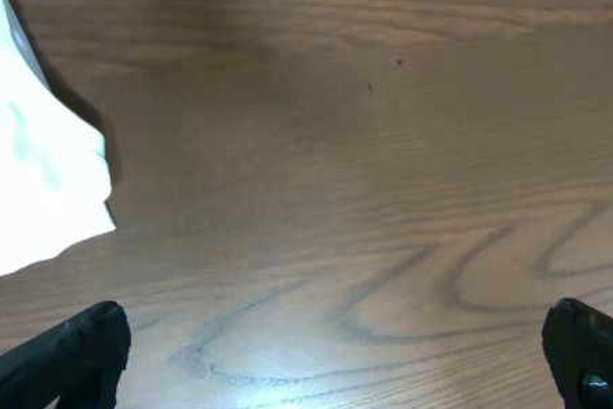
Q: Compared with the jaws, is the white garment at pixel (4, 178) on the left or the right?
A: Left.
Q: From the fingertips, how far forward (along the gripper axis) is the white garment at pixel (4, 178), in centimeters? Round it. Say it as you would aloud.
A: Fifteen centimetres.
